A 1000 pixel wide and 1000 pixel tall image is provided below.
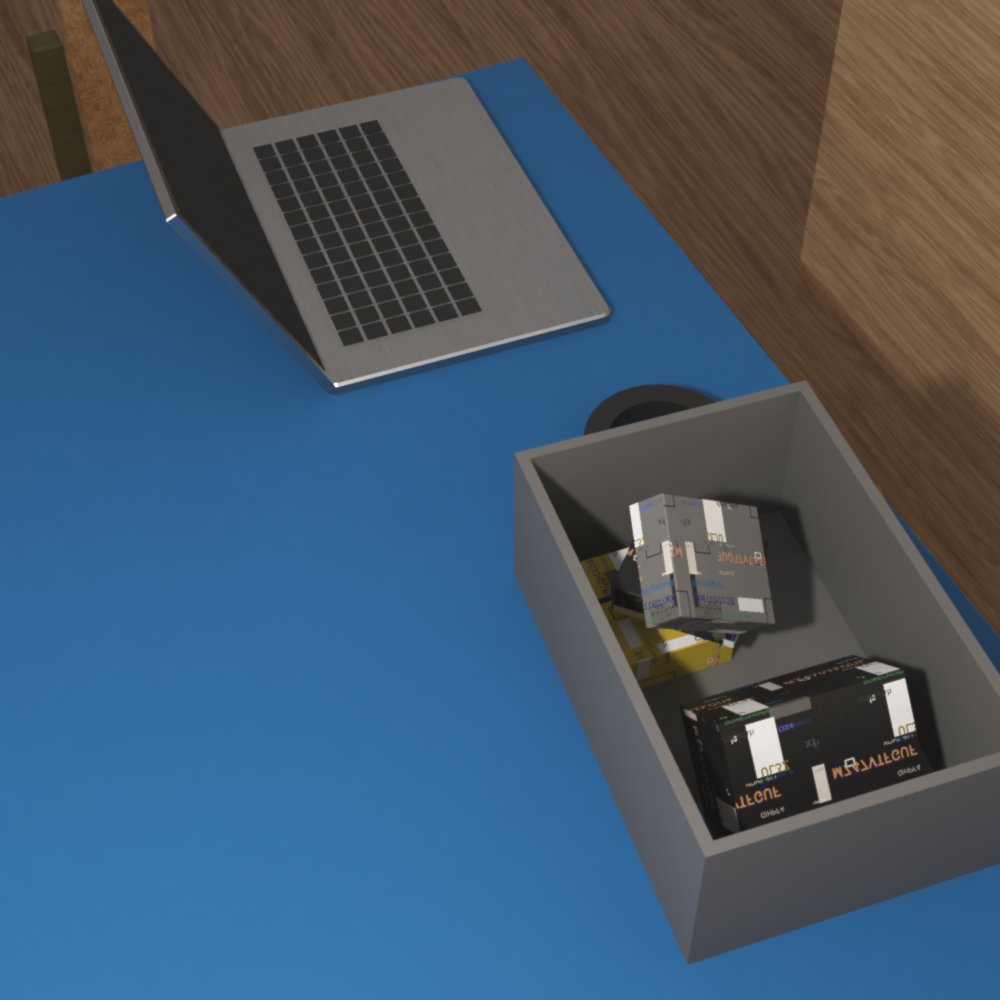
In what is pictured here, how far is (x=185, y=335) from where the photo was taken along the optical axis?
1301 mm

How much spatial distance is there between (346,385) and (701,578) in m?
0.378

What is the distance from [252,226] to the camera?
131.7cm

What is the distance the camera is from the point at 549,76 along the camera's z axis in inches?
117.80

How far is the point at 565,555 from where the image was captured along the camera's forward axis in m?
0.997

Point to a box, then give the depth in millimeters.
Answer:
(801, 741), 953 millimeters

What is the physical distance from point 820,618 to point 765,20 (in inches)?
87.85

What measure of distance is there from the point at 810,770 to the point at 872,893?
8.2 centimetres

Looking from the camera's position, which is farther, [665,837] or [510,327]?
[510,327]

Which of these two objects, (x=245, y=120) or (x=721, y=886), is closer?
(x=721, y=886)

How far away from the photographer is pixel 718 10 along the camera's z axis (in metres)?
3.130

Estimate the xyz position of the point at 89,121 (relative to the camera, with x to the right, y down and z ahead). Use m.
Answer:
(-0.544, -0.502, 2.238)

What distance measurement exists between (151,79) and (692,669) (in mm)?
615

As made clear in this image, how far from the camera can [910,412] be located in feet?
5.970

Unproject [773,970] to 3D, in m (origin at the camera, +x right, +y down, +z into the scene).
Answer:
(0.154, 0.265, 0.950)

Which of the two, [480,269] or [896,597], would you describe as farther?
[480,269]

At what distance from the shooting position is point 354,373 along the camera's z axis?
1255mm

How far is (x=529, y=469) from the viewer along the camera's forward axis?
1.043 meters
